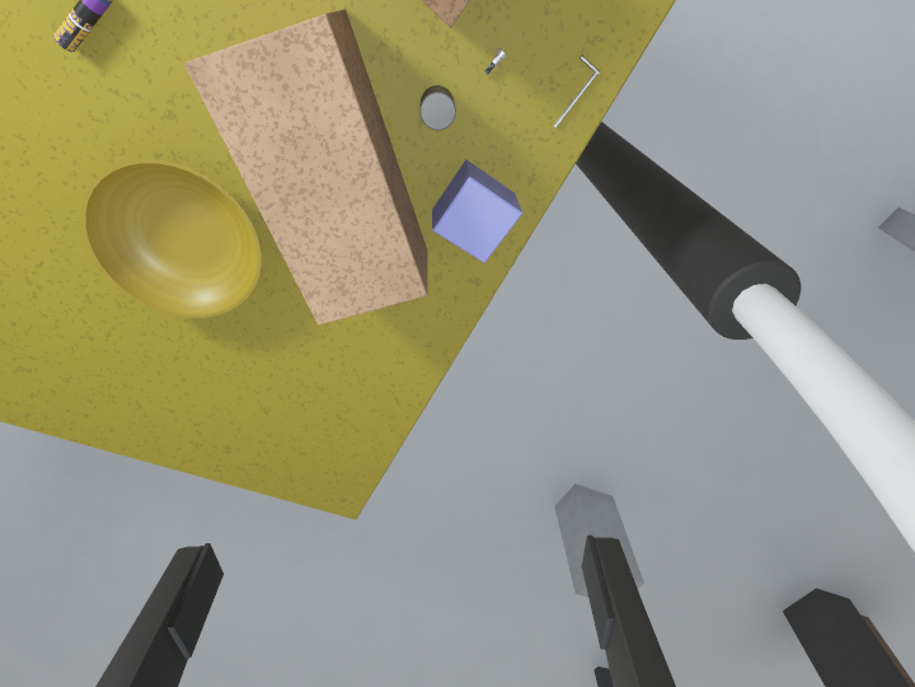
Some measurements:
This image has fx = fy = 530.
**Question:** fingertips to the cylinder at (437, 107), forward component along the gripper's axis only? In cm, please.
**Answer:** approx. 34.7cm

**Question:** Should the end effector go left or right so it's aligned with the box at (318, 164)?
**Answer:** left

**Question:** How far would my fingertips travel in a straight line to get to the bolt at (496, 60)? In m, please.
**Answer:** approx. 0.386m

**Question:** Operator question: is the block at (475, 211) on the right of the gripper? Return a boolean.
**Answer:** true

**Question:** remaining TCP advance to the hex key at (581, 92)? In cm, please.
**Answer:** approx. 38.1cm

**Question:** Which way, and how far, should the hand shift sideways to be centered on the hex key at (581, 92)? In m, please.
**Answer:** 0.118m right

